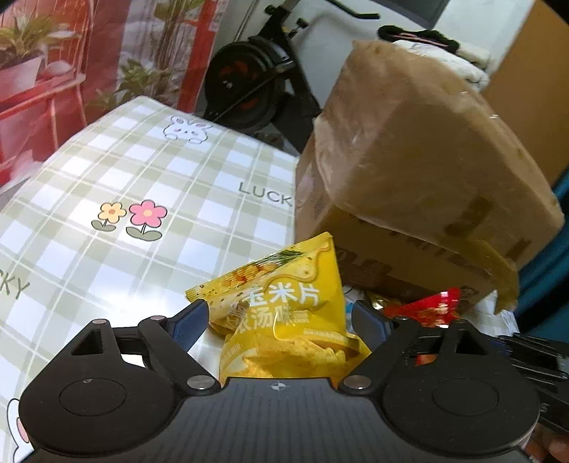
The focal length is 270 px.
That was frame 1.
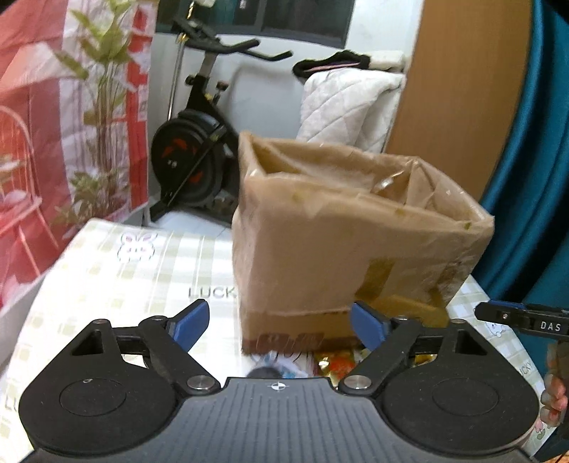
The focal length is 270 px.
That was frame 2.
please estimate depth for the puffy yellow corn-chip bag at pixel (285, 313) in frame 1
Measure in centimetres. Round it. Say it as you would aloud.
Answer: sixteen centimetres
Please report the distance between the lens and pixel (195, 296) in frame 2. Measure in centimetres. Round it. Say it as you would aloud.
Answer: thirty-eight centimetres
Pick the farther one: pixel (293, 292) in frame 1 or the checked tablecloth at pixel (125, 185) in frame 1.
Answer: the checked tablecloth at pixel (125, 185) in frame 1
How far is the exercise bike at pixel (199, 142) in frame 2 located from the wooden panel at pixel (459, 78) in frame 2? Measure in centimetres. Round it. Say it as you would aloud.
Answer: one hundred seven centimetres
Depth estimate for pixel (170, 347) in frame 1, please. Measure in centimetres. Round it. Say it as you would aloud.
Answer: seven centimetres
